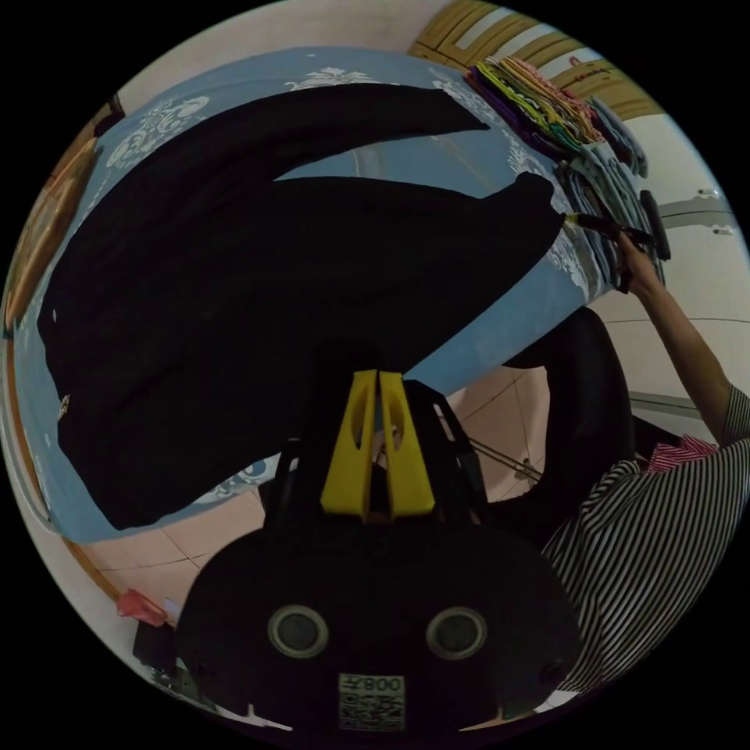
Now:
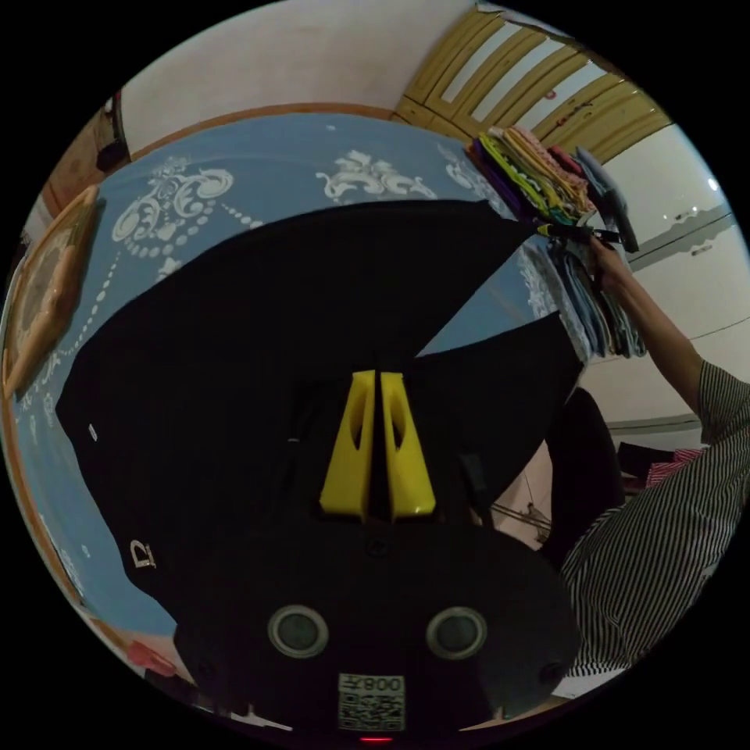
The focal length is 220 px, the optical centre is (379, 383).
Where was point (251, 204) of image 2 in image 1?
out of view
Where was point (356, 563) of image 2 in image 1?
on the gripper
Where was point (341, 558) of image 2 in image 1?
on the gripper
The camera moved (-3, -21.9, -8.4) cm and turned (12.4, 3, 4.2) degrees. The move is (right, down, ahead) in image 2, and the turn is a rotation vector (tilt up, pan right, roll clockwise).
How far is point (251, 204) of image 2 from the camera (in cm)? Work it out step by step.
In image 1: out of view, so can't triangulate
Depth by eye: about 26.5 cm
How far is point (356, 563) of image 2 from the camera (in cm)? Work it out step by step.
In image 1: it moves with the camera, so can't triangulate
Depth by eye: about 4.4 cm
